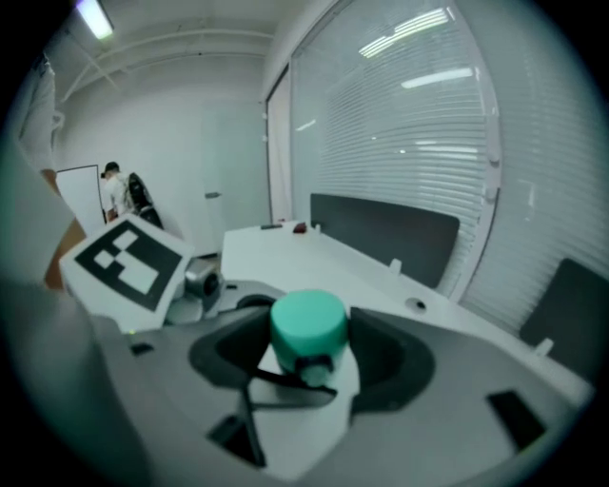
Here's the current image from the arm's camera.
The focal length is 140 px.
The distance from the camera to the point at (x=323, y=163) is 0.82 meters.
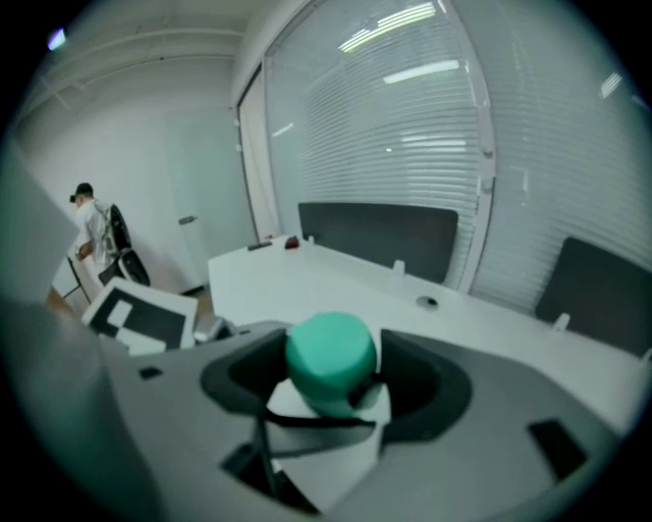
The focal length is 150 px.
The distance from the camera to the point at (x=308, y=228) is 0.91 meters.
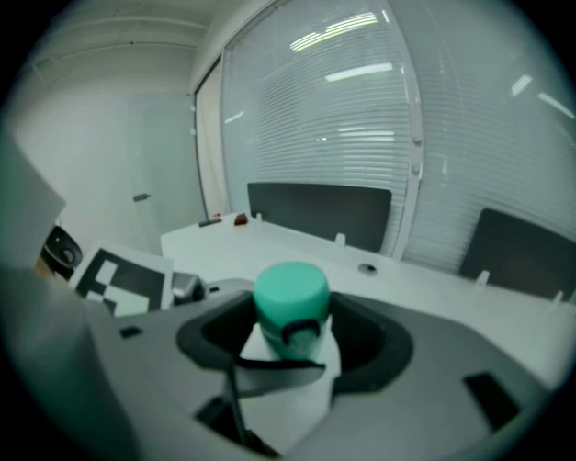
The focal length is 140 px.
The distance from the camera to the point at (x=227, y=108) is 0.83 meters.
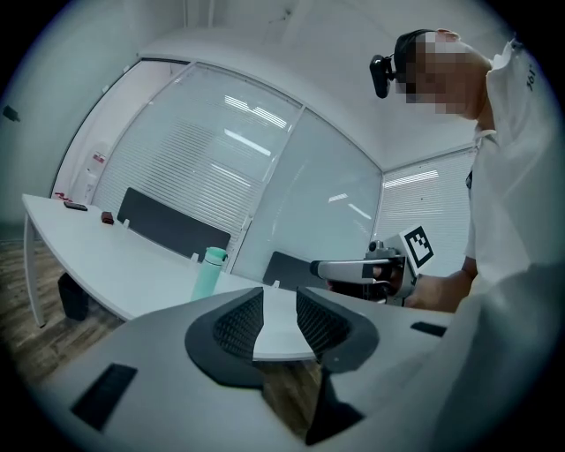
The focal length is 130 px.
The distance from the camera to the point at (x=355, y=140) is 1.27 meters.
